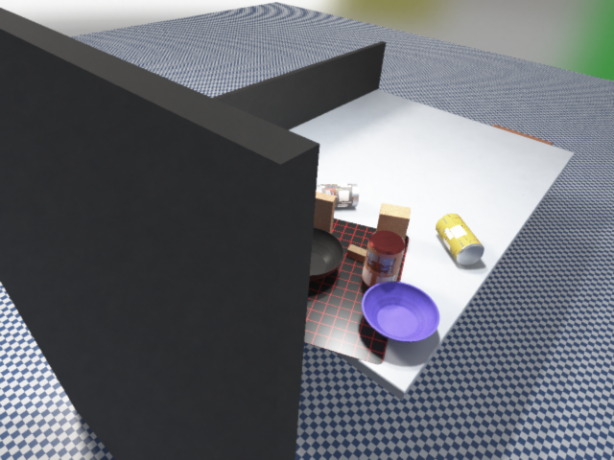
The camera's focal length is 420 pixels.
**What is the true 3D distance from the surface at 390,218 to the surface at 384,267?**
17 centimeters.

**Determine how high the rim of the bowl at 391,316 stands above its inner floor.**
3 centimeters.

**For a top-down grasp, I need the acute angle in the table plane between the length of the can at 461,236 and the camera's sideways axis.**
79°.

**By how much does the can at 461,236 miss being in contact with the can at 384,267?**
15 centimeters.

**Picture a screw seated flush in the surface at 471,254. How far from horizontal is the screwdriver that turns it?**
0°.

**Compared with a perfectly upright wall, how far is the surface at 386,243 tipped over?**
90°.

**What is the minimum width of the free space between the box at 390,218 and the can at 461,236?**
7 centimeters.

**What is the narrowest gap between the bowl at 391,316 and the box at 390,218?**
17 centimeters.

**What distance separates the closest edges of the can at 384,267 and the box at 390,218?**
9 centimeters.

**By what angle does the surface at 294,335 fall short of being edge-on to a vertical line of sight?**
0°.

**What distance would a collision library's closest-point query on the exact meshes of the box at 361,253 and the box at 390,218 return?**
7 centimeters.

